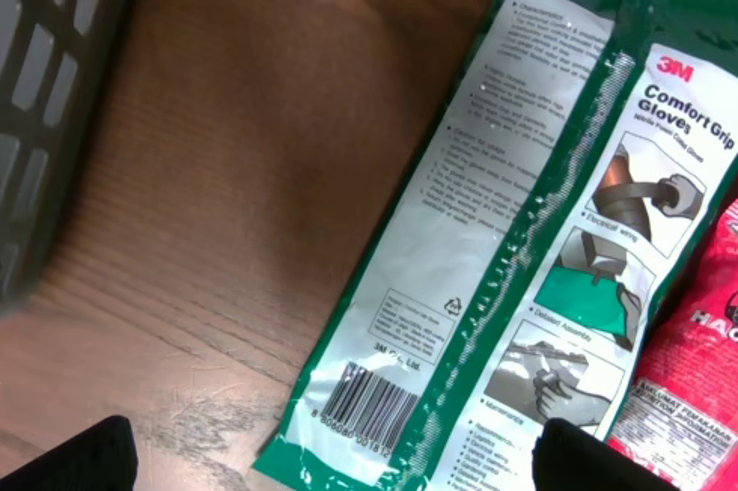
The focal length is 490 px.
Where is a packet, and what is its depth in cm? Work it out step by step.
Position in the image: (437, 378)
Edges: (405, 188), (651, 315)
Size in the image = √((651 - 405)² + (315 - 188)²) = 277 px
Actual size ≈ 12.5 cm
Distance = focal length · actual size / size in the image = 490 · 12.5 / 277 = 22.1 cm
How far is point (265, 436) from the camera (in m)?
0.23
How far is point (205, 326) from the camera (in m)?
0.23
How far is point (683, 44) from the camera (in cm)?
21.9
